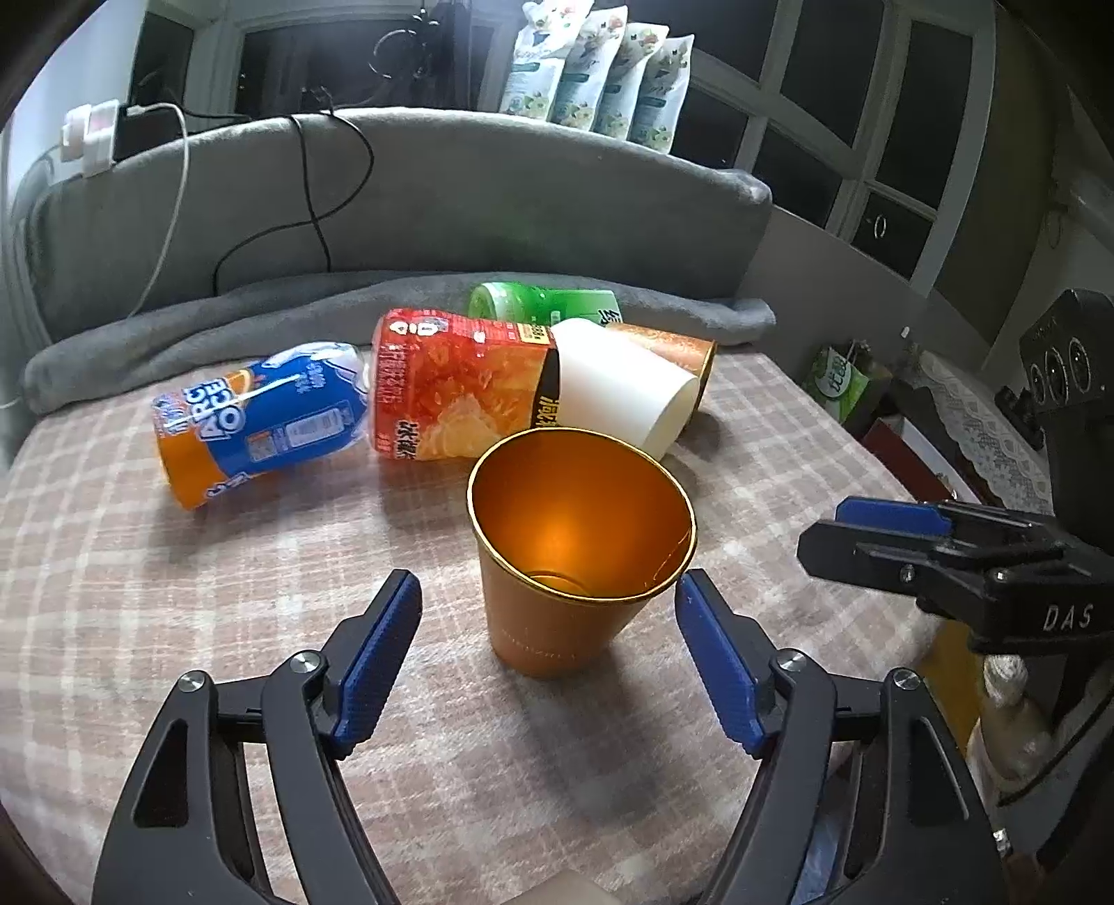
(1) If the white cup at pixel (620, 390) slides left in the image, does the sideways gap between it and the blue-orange bottle at pixel (265, 425) get smaller?
Solution: yes
(2) If you rotated this photo by 180 degrees, would the white cup at pixel (620, 390) be the higher of the two, compared with the grey bolster at pixel (418, 202)?
Solution: yes
(3) Would a block dropped immediately to the image-right of the white cup at pixel (620, 390) crowd the space between the white cup at pixel (620, 390) and the blue-orange bottle at pixel (265, 425)?
Solution: no
(4) Ranking the objects by how close they appear to the image's bottom edge, closest first, does the grey bolster at pixel (418, 202) rank above the blue-orange bottle at pixel (265, 425)?
Solution: no
